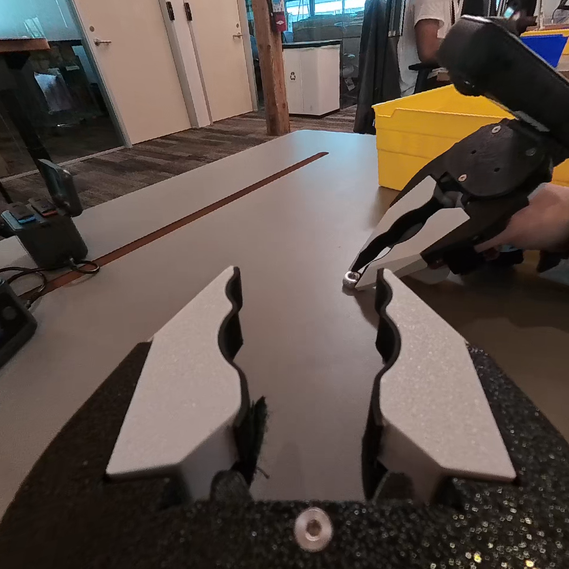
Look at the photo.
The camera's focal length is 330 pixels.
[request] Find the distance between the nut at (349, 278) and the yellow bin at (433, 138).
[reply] 219 mm
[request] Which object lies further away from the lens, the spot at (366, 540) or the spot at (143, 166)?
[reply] the spot at (143, 166)
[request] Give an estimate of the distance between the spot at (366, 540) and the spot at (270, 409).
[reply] 157 mm
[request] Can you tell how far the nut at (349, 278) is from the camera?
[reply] 292 mm
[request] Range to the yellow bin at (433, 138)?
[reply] 378 mm
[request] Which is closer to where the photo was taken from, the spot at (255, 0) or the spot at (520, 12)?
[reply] the spot at (520, 12)
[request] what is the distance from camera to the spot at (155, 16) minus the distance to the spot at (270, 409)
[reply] 3588 mm
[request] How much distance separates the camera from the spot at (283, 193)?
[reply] 490 mm
